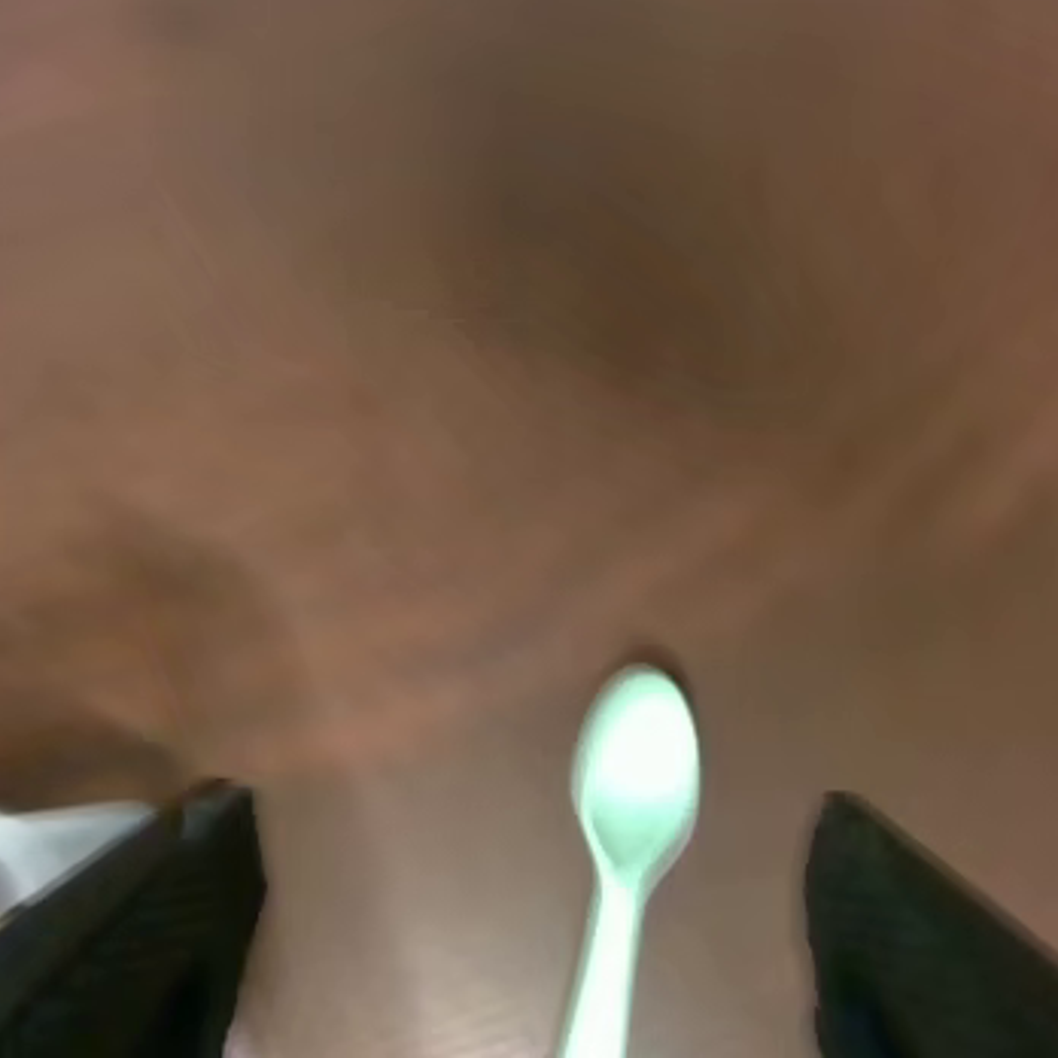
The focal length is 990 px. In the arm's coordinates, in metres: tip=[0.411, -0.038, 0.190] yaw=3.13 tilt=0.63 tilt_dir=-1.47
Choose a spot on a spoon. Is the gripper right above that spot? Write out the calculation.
Spoon: pixel (633, 779)
Spot straight below the gripper: (576, 757)
Gap right in the image ≈ 0.017 m
Gap up in the image ≈ -0.006 m
Image right, in the arm's axes = (cos(yaw), sin(yaw)) = (cos(3.13), sin(3.13)) = (-1.000, 0.012)
Image up, in the arm's axes = (-sin(yaw), cos(yaw)) = (-0.012, -1.000)
Move = gap right · image right + gap up · image up = 0.017 · (-1.000, 0.012) + (-0.006) · (-0.012, -1.000) = (-0.017, 0.006) m
New position = tip + move = (0.411, -0.038) + (-0.017, 0.006) = (0.394, -0.032) m
Distance to move = √((-0.017)² + 0.006²) = 0.018 m
Lined up (within 0.02 m)? 0.018 < 0.02, so yes
